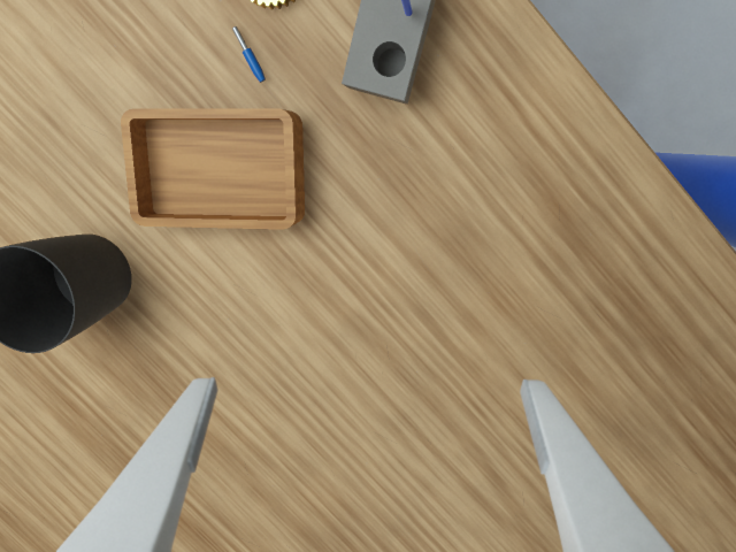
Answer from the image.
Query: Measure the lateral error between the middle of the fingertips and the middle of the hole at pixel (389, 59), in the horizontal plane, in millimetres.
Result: 113
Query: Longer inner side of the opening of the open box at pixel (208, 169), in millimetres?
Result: 115
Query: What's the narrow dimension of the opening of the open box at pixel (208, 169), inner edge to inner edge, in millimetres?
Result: 72
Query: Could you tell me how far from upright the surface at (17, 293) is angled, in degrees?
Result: 4
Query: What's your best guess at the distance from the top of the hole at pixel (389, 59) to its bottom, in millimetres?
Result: 29
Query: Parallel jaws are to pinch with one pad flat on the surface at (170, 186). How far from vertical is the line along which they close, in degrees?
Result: 0
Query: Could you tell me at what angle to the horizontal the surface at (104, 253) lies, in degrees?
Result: 85
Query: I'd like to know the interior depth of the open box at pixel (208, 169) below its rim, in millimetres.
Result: 22
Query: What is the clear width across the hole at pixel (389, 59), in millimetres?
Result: 22
